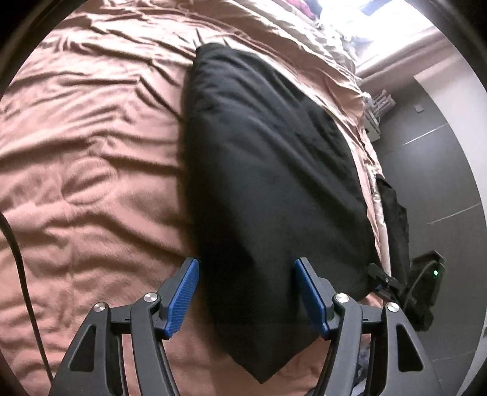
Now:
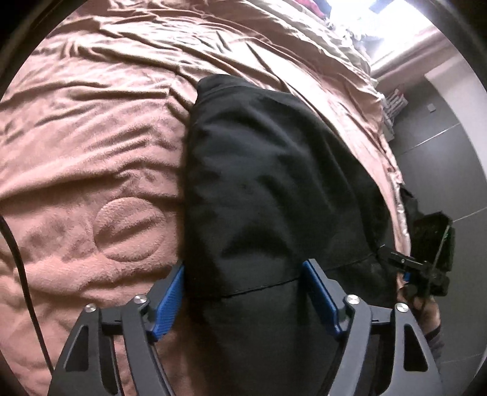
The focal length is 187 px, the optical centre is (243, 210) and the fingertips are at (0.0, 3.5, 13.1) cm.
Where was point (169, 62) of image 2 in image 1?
[145, 56]
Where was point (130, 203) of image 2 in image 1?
[93, 161]
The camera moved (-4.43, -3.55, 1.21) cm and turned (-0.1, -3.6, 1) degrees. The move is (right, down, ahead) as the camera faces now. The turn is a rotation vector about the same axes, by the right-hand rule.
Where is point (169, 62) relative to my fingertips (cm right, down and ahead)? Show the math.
In image 1: (145, 56)
Lens distortion: too large to triangulate
Depth by eye ≈ 17.3 cm
Right of the camera ≈ -9.6 cm
Down from the camera ≈ -19.2 cm
From the fingertips = (right, down, depth) - fingertips = (-9.6, -19.2, 17.3) - (0.0, 3.5, 13.1) = (-9.6, -22.7, 4.2) cm
Would closing now pinch that exact spot? no
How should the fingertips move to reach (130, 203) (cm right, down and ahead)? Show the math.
In image 1: (93, 161)
Lens distortion: too large to triangulate
Depth by eye ≈ 11.6 cm
Right of the camera ≈ -8.0 cm
Down from the camera ≈ -0.5 cm
From the fingertips = (right, down, depth) - fingertips = (-8.0, -0.5, 11.6) - (0.0, 3.5, 13.1) = (-8.0, -4.0, -1.5) cm
Would closing now pinch that exact spot? no
